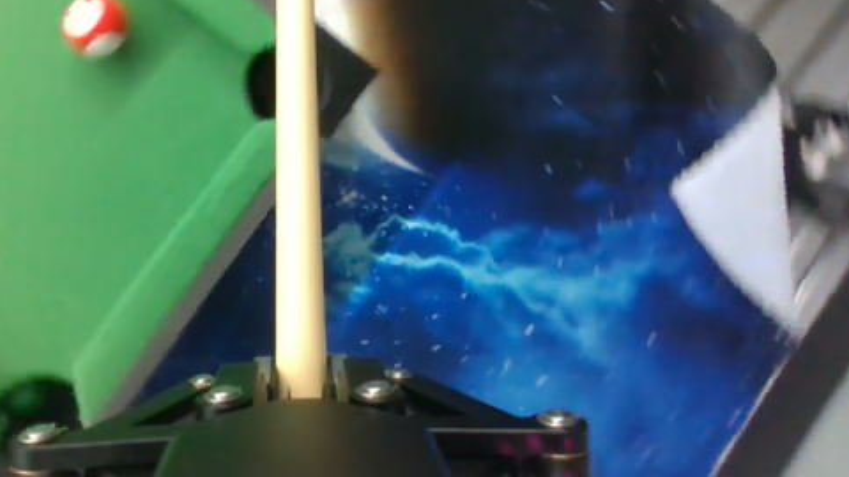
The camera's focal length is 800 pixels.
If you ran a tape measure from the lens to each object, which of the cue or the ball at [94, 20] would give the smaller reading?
the cue
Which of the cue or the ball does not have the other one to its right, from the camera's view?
the cue
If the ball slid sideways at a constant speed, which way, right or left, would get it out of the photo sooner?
left
